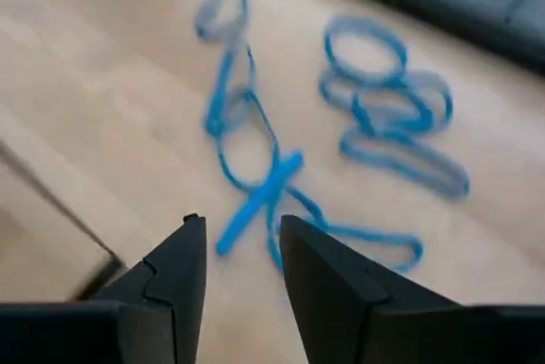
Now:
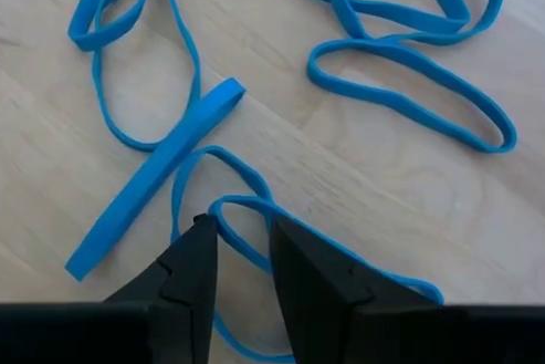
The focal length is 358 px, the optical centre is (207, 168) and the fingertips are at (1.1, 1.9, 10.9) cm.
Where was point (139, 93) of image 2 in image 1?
[244, 159]
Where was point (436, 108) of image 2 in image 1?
[420, 168]
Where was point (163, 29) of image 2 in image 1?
[256, 125]
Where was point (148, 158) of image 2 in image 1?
[254, 194]
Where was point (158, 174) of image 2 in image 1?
[260, 202]
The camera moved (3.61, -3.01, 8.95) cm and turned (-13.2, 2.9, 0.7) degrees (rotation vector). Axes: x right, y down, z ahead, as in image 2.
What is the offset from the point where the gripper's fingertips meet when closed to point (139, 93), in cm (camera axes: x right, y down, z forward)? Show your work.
Same point in image 1: (244, 159)
Lens distortion: small
Corrected for the turn = (244, 159) rotated by (13.2, -2.9, -0.7) degrees = (226, 74)
Shift in x = 226 - 139 = 87 px
Pixels from centre = 226 - 207 = 19 px
Depth = (focal length × move right - pixels from centre × move ahead) / shift = (358 × 3.61 - 19 × 8.95) / 87 = (1292.38 - 170.05) / 87 = 1122.33 / 87 = 12.9 cm
Right of the camera = (x - centre x) × depth / focal length = (139 - 207) × 12.9 / 358 = -2.5 cm
Down from the camera = (y - centre y) × depth / focal length = (93 - 168) × 12.9 / 358 = -2.7 cm
From the fingertips = (right, down, depth) - fingertips = (-2.5, -2.7, 12.9) - (1.1, 1.9, 10.9) = (-3.6, -4.6, 2.0) cm
If I closed now, would that point be between the fingertips? no
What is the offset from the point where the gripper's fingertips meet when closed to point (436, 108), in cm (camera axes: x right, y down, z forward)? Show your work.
Same point in image 1: (420, 168)
Lens distortion: small
Corrected for the turn = (420, 168) rotated by (13.2, -2.9, -0.7) degrees = (401, 83)
Shift in x = 401 - 436 = -35 px
Pixels from centre = 401 - 207 = 194 px
Depth = (focal length × move right - pixels from centre × move ahead) / shift = (358 × 3.61 - 194 × 8.95) / (-35) = (1292.38 - 1736.3) / (-35) = -443.92 / (-35) = 12.7 cm
Right of the camera ≈ 8.3 cm
Down from the camera ≈ -2.2 cm
From the fingertips = (right, down, depth) - fingertips = (8.3, -2.2, 12.7) - (1.1, 1.9, 10.9) = (7.2, -4.1, 1.8) cm
If I closed now, would that point be between the fingertips? no
